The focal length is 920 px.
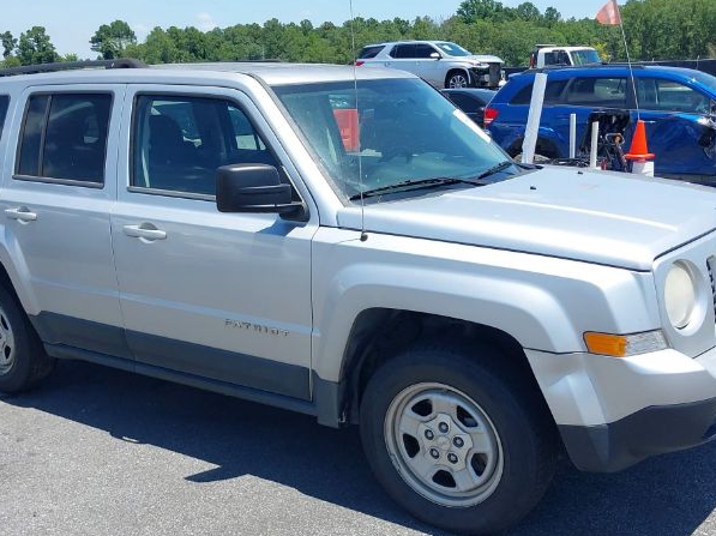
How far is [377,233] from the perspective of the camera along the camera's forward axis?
392cm

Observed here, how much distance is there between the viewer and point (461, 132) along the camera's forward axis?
16.5 ft

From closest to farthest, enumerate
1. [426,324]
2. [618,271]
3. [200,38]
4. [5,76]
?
1. [618,271]
2. [426,324]
3. [5,76]
4. [200,38]

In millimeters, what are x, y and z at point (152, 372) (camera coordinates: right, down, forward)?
(-1096, 557, 4865)

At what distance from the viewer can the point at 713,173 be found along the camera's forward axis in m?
12.3

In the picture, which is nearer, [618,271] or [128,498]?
[618,271]

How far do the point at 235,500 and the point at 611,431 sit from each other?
5.86 feet

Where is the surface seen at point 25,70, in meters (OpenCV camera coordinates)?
(-2.05, -1.22, 5.64)

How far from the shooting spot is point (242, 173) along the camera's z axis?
3892 millimetres

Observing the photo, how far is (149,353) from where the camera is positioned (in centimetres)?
482

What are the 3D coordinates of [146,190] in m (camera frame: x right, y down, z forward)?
(-1.08, -0.40, 4.67)

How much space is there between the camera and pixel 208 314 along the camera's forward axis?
444cm

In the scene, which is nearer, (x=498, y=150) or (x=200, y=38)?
(x=498, y=150)

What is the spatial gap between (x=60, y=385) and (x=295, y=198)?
2710mm

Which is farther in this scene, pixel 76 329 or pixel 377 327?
pixel 76 329

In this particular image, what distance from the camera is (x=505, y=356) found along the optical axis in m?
3.75

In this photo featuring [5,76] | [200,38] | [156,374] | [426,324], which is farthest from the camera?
[200,38]

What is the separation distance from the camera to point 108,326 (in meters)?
4.92

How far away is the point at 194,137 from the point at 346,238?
111 centimetres

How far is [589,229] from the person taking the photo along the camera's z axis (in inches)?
144

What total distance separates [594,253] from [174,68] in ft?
8.63

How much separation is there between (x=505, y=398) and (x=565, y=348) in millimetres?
345

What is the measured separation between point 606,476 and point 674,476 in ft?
1.01
